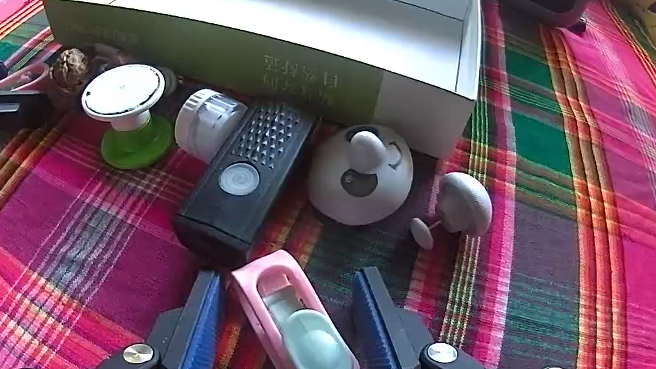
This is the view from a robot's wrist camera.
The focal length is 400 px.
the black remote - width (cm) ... 2.5
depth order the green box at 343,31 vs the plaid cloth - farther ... green box
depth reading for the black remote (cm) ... 11.9
